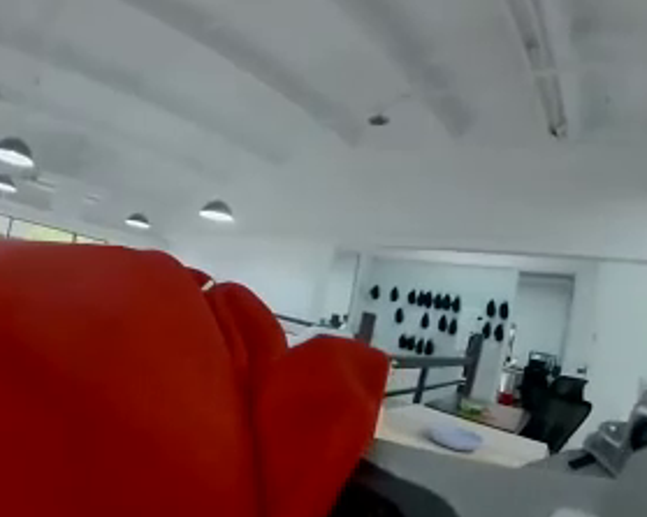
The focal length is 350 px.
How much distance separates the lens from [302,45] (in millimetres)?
3407

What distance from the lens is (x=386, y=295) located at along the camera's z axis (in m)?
6.876

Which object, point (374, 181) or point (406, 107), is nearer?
point (406, 107)

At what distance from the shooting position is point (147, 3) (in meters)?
2.587

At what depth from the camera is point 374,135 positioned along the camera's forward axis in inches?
205.89

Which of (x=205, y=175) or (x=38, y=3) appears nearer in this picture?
(x=38, y=3)

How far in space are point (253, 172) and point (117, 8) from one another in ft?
13.090

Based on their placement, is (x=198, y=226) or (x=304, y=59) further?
(x=198, y=226)

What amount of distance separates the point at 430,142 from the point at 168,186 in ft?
15.506

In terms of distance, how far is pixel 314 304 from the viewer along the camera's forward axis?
6003 mm

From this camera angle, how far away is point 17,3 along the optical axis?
2.112 metres

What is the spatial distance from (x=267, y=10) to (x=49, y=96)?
333.2 centimetres

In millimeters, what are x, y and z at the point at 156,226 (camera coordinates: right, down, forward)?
(-3478, -708, 6900)

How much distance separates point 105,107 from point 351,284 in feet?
17.103

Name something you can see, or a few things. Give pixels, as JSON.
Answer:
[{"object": "red garment", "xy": [68, 464]}]

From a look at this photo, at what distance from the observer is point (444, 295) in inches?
247.43

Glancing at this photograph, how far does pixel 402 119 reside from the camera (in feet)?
15.454

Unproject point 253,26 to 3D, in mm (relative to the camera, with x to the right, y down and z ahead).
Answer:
(-512, -2308, 3136)
